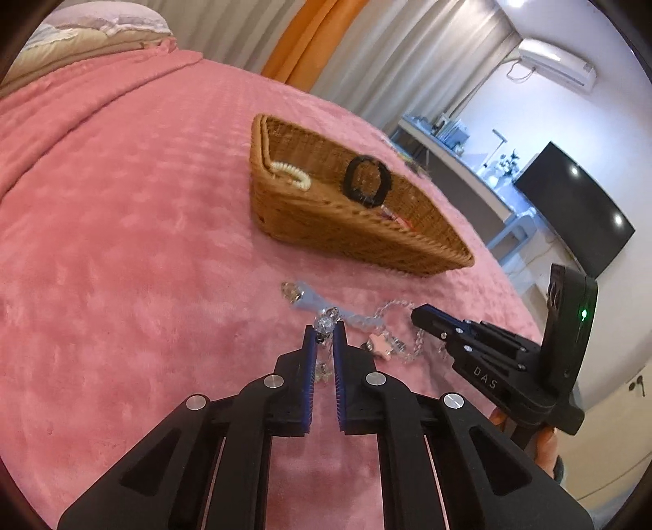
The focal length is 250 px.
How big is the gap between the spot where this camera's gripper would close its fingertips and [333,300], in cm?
6.8

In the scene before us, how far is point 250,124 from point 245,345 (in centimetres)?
38.6

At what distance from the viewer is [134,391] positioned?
3.26 inches

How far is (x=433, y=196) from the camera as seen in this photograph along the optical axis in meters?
0.758

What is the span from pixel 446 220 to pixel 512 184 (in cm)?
184.4

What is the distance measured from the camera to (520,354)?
0.505 feet

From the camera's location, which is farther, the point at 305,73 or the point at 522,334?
the point at 305,73

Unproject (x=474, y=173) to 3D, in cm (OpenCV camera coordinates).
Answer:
(94.6, -61.5, 130.6)

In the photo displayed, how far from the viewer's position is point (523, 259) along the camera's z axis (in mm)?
1438

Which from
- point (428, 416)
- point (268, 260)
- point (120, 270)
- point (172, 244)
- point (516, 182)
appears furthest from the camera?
point (516, 182)

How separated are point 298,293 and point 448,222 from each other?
0.263m

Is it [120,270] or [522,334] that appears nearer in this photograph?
[120,270]

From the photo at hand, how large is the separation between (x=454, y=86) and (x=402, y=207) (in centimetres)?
241.8

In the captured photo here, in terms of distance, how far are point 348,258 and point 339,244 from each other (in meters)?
0.029

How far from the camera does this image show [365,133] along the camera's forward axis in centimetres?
94.3

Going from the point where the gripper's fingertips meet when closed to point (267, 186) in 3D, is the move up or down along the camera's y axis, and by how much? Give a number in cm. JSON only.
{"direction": "up", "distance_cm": 8.7}

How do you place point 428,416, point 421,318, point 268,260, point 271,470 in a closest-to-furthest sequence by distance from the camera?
point 428,416 < point 271,470 < point 268,260 < point 421,318

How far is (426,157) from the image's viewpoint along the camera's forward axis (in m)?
2.175

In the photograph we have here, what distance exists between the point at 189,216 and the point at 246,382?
132 mm

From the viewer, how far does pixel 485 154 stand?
172.2cm

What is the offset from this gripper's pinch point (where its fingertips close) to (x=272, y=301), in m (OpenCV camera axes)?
(-0.036, -0.013, 0.035)

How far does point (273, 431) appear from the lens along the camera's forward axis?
6.2cm

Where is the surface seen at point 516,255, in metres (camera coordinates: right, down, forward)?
(1.435, -0.107, 1.491)

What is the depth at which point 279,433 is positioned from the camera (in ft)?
0.205

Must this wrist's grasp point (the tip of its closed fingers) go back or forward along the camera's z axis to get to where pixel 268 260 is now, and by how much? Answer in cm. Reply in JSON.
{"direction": "forward", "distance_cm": 5.8}

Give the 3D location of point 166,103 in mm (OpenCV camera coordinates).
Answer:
(-266, -279, 286)

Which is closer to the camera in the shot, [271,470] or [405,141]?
[271,470]
